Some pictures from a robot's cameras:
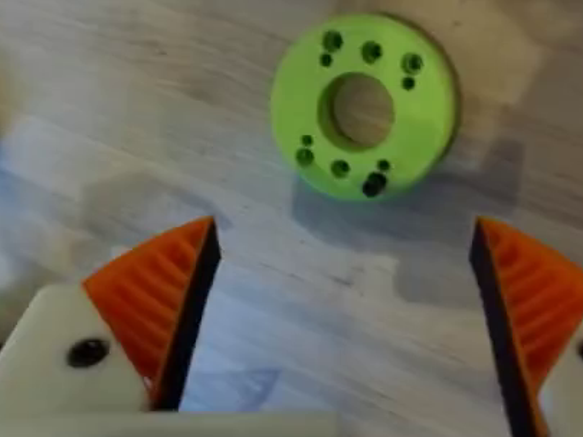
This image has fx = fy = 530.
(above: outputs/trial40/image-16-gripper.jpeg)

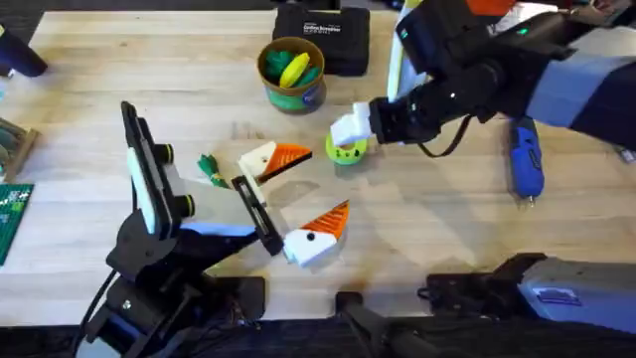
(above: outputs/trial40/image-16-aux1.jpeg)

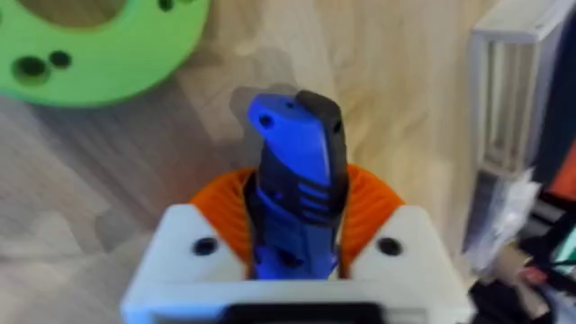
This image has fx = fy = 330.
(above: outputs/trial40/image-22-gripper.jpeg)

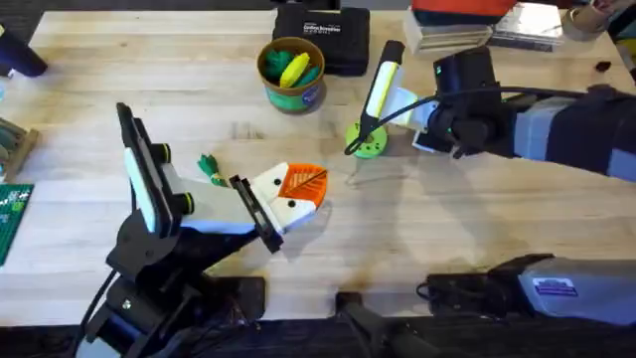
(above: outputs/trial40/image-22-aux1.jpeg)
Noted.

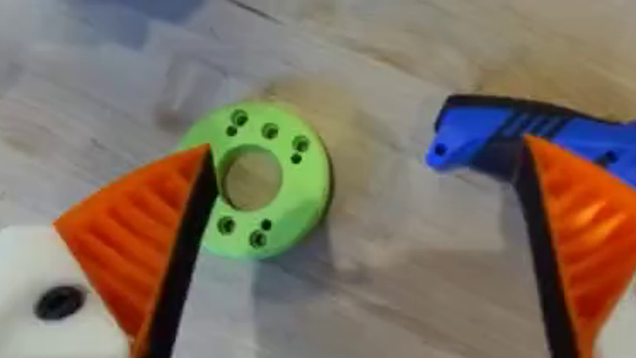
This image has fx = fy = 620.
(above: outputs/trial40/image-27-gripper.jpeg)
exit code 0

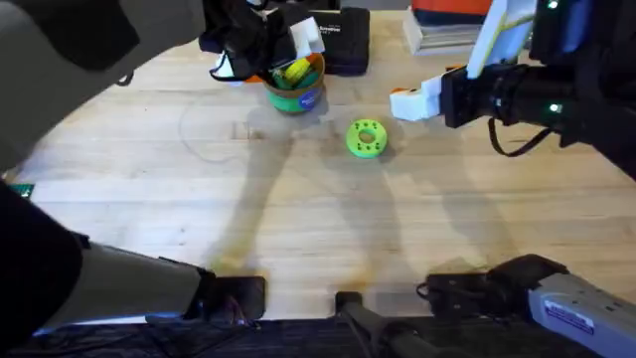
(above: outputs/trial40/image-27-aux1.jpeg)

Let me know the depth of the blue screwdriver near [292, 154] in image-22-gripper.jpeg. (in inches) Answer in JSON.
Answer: {"estimate_in": 7}
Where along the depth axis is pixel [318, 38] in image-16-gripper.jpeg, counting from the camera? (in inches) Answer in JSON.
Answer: {"estimate_in": 9}
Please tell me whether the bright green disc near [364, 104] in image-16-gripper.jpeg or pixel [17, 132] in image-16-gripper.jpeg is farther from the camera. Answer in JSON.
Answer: {"estimate": "pixel [17, 132] in image-16-gripper.jpeg"}
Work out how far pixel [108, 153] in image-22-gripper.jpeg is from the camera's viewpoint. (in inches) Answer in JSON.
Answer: {"estimate_in": 6}
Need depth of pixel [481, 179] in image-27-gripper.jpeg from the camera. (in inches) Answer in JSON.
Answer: {"estimate_in": 14}
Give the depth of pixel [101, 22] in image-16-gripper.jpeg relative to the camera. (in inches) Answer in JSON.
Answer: {"estimate_in": 12}
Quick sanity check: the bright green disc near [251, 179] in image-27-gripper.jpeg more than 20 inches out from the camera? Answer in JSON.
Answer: {"estimate": false}
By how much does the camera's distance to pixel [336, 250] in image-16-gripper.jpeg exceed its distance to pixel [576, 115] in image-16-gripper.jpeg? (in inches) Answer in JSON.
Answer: {"estimate_in": 3}
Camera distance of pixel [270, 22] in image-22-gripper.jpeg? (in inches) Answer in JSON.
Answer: {"estimate_in": 6}
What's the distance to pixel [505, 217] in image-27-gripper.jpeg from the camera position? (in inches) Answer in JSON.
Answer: {"estimate_in": 14}
